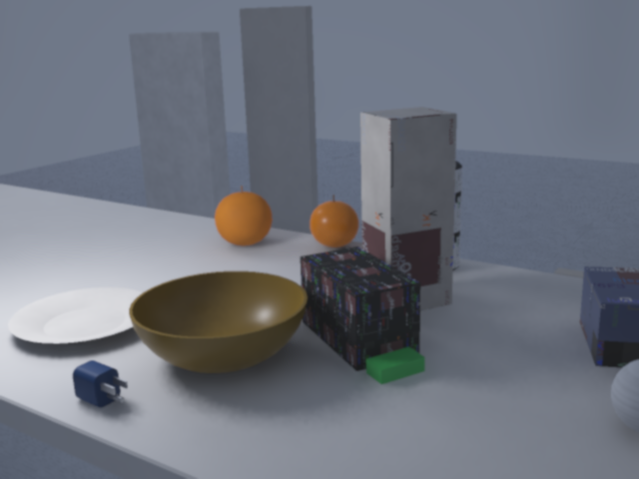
1. Is the block @ column 395, row 365 nearer than 30 centimeters to the camera or not? Answer yes or no.
no
2. Is the box @ column 359, row 304 nearer than 100 centimeters to the camera or not? Answer yes or no.
yes
3. Is pixel column 296, row 301 nearer than 40 centimeters to the camera or not? Answer yes or no.
no
4. Is the plate @ column 75, row 316 nearer than 33 centimeters to the camera or not? Answer yes or no.
no
5. Is the bowl @ column 219, row 315 nearer than 100 centimeters to the camera or not? Answer yes or no.
yes
6. Is pixel column 287, row 213 nearer than 800 centimeters to the camera or not? Answer yes or no.
yes
